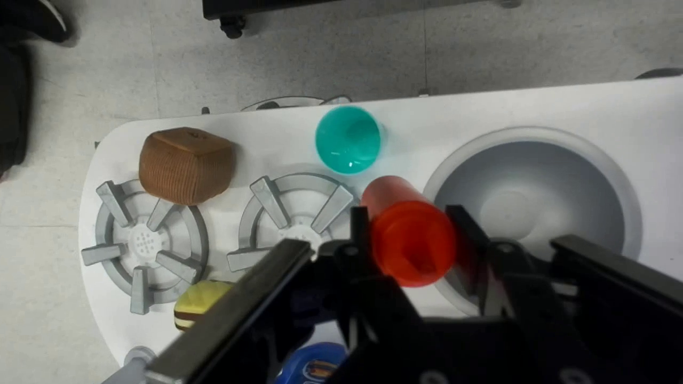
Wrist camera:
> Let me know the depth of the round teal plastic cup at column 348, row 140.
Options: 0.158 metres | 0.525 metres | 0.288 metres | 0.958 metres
0.288 metres
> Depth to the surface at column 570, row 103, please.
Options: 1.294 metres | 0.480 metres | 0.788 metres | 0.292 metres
0.292 metres
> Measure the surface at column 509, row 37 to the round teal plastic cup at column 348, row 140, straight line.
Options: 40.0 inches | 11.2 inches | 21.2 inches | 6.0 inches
21.2 inches
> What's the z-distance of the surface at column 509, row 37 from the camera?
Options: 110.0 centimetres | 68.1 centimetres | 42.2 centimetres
68.1 centimetres
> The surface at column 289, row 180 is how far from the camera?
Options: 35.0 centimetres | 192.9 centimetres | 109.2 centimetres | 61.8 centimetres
35.0 centimetres
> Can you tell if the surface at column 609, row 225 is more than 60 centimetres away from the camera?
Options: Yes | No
No
